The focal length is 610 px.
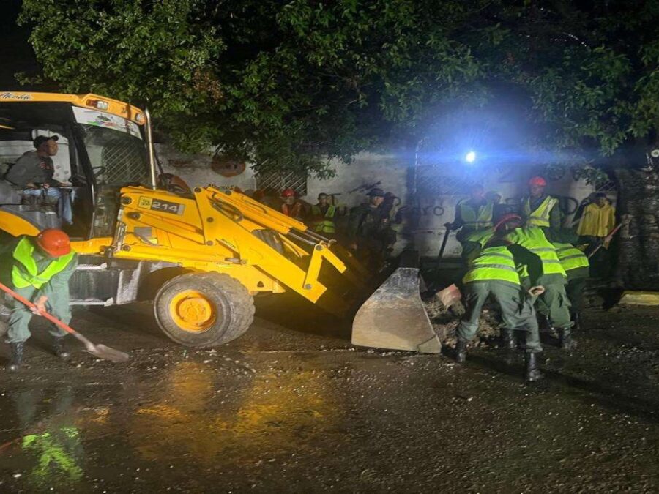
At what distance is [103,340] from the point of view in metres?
6.70

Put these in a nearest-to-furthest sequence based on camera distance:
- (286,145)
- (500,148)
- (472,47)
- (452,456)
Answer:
(452,456), (472,47), (286,145), (500,148)

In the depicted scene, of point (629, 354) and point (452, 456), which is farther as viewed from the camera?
point (629, 354)

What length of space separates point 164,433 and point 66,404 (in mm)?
1070

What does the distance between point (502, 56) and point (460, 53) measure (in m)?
0.78

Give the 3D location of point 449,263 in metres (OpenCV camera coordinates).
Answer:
(2.41, 0.34, 12.18)

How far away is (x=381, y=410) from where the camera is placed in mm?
4832

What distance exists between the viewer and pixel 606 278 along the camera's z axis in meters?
9.19

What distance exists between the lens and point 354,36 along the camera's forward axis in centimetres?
726

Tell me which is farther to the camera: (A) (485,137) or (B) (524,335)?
(A) (485,137)

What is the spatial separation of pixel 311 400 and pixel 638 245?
6397mm

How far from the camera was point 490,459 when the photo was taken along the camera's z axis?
4.04m

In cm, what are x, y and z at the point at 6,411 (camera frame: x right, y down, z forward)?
(-252, 129, 481)

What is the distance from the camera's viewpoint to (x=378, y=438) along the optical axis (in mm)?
4371

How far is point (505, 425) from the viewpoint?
14.9ft

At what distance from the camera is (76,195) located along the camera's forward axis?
6.40m

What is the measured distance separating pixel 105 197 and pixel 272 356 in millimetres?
2410

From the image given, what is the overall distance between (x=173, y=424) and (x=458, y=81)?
511 centimetres

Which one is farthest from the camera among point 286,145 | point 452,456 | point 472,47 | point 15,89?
point 15,89

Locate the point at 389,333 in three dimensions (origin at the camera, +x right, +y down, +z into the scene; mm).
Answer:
(599, 855, 6045)

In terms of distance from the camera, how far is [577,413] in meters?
4.72

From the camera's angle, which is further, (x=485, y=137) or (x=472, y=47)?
(x=485, y=137)

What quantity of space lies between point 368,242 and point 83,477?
7.22 meters
